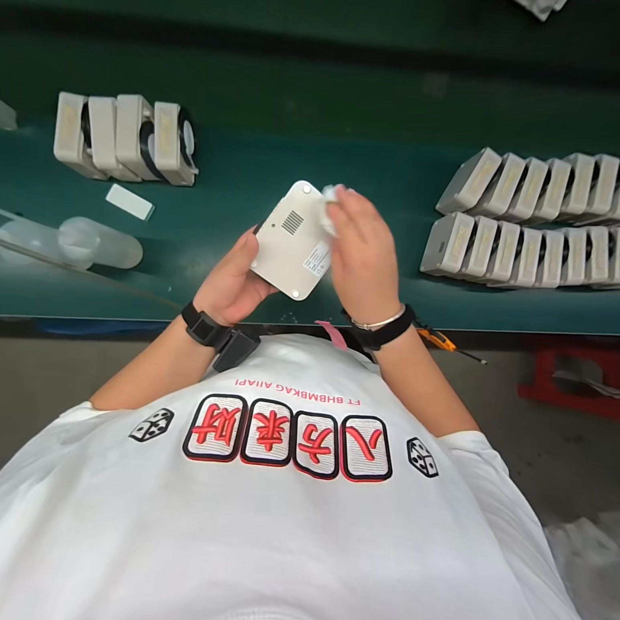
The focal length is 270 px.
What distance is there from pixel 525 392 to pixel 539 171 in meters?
1.29

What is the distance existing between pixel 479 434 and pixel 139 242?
70.9cm

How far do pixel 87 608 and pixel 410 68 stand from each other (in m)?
0.88

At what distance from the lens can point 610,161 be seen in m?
0.58

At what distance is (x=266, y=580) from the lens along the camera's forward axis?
0.500 ft

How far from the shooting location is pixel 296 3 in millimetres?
559

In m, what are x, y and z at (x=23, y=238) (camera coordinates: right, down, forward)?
(-0.482, -0.121, 0.461)

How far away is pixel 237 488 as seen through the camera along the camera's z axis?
0.19 meters

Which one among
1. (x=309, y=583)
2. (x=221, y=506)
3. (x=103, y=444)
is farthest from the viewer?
(x=103, y=444)

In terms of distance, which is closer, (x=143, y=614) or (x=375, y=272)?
(x=143, y=614)

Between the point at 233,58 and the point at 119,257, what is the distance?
46.9 cm

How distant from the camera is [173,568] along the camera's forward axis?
5.80 inches

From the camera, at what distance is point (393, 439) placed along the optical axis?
238 mm

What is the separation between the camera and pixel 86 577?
13.9 cm

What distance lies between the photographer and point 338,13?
575 mm

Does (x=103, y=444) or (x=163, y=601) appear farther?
(x=103, y=444)

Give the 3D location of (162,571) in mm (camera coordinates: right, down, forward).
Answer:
(-78, 139, 145)

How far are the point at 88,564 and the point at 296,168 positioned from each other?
72.4cm

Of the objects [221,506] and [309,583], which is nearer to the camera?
[309,583]

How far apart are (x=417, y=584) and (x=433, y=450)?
103mm

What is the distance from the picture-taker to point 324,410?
256mm

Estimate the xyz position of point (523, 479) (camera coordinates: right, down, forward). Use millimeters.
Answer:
(1118, 890, 1435)

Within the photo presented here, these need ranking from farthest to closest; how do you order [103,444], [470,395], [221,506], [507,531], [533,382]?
[470,395]
[533,382]
[507,531]
[103,444]
[221,506]
